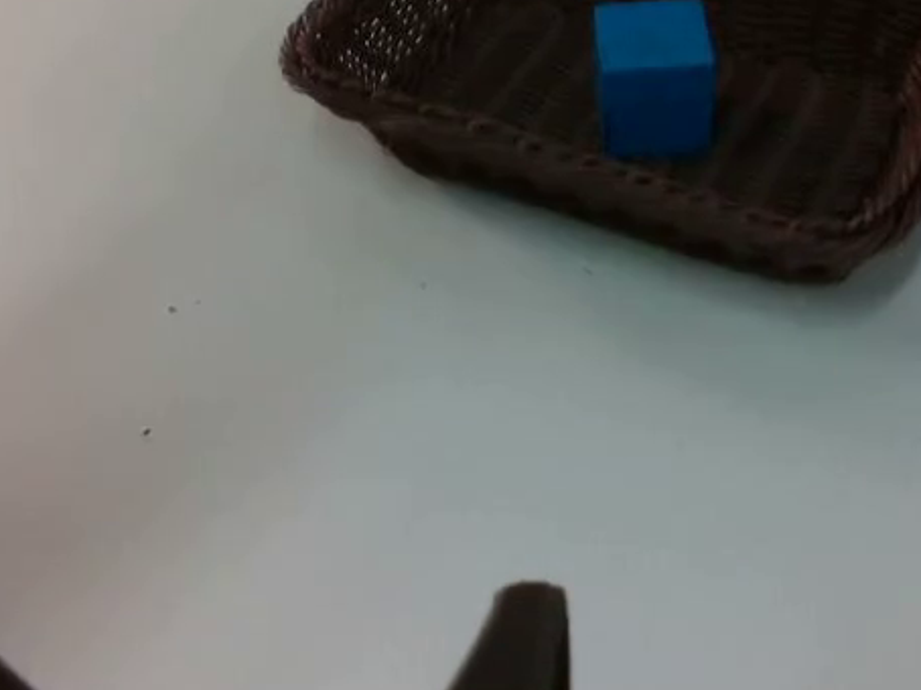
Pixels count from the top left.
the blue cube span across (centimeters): 5.1
